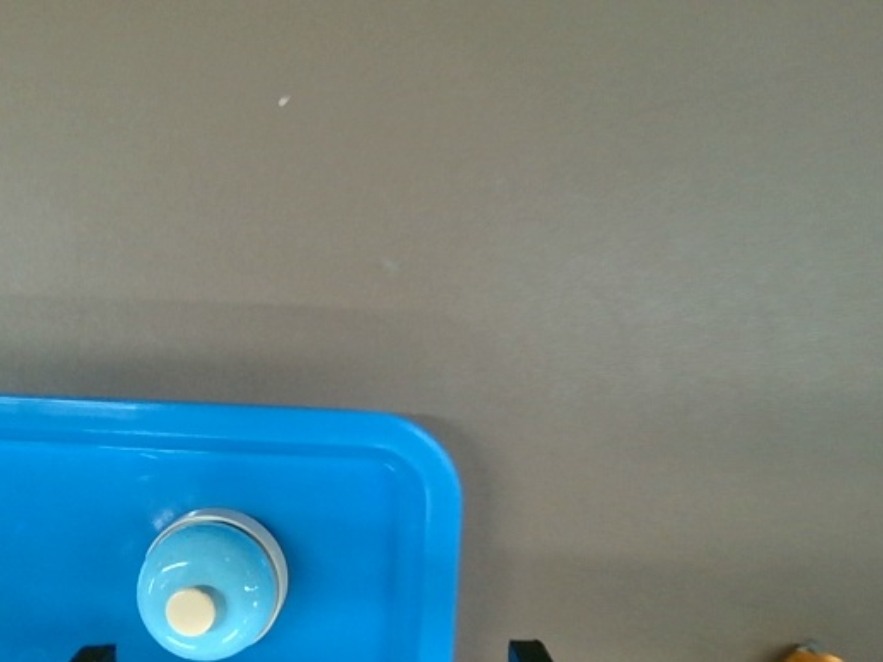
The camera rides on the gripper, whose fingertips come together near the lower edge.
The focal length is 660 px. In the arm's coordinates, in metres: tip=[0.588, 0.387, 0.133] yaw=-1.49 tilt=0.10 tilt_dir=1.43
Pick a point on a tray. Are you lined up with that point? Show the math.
Tray: pixel (35, 503)
Going straight down, the gripper lands at: (358, 520)
Gap right in the image ≈ -0.149 m
Gap up in the image ≈ 0.005 m
Image right, in the arm's axes = (cos(yaw), sin(yaw)) = (cos(-1.49), sin(-1.49)) = (0.081, -0.997)
Image up, in the arm's axes = (-sin(yaw), cos(yaw)) = (0.997, 0.081)
Move = gap right × image right + gap up × image up = -0.149 × (0.081, -0.997) + 0.005 × (0.997, 0.081) = (-0.007, 0.149) m
Target = tip + move = (0.588, 0.387) + (-0.007, 0.149) = (0.581, 0.536) m
Distance to move = √((-0.007)² + 0.149²) = 0.149 m
Lined up (within 0.02 m)? 0.149 ≥ 0.02, so no
